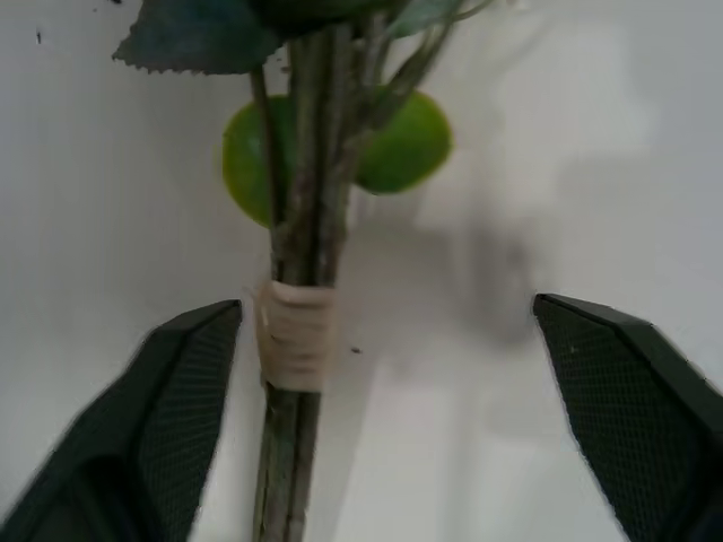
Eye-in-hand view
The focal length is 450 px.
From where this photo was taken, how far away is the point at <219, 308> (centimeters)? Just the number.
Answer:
8.5
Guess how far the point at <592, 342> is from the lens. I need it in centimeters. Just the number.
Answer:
8.1
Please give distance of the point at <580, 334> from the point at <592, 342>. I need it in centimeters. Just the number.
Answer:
0.5
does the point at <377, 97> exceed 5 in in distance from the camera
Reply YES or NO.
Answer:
NO
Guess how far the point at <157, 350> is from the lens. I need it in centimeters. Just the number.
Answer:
7.1
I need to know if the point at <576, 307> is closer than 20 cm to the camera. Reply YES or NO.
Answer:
YES
